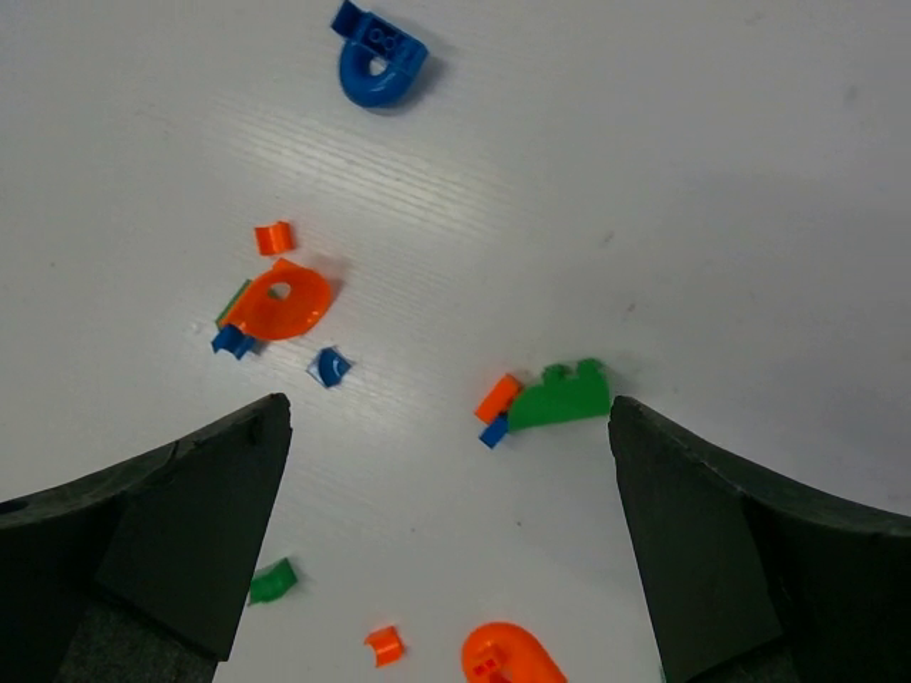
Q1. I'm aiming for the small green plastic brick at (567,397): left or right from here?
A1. right

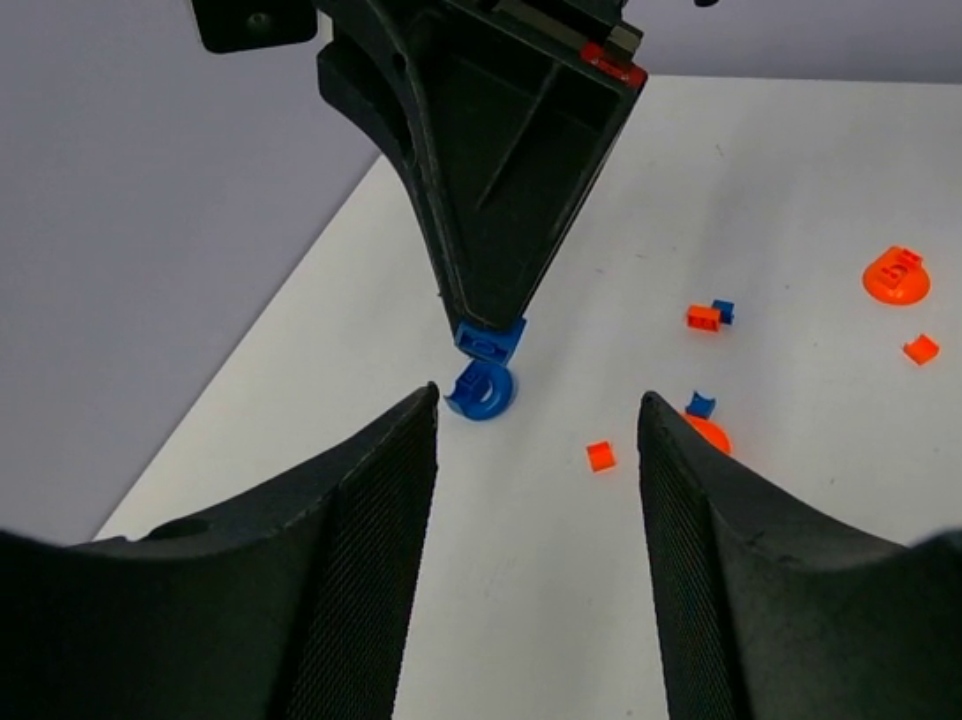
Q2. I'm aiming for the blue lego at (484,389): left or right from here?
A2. left

